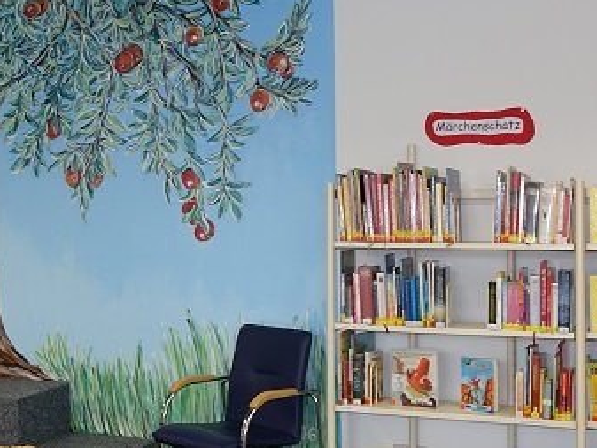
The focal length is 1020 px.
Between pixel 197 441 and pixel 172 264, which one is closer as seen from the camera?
pixel 197 441

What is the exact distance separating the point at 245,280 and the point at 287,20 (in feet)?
4.66

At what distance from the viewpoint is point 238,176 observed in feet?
18.5

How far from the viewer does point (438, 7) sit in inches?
211

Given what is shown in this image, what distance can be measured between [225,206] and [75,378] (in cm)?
140

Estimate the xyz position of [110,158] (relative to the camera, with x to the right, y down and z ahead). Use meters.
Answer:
(-1.08, -0.38, 5.85)

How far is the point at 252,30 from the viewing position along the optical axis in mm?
5609

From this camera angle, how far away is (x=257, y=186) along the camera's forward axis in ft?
18.4

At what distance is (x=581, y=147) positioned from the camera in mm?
5149

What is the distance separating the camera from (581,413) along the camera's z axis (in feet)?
15.5

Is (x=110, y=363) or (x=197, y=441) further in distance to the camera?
(x=110, y=363)

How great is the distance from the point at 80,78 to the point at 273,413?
2238 millimetres

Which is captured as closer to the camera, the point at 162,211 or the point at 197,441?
the point at 197,441

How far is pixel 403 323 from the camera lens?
508 cm

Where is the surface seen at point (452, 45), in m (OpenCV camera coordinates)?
(0.76, -0.89, 5.34)

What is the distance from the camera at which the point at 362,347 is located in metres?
5.27

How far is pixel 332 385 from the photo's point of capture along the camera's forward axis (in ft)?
16.9

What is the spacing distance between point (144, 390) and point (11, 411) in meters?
0.80

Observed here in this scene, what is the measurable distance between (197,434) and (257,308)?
0.91 meters

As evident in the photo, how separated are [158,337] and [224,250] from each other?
64 centimetres

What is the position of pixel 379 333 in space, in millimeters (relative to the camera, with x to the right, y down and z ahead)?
(424, 583, 5496)
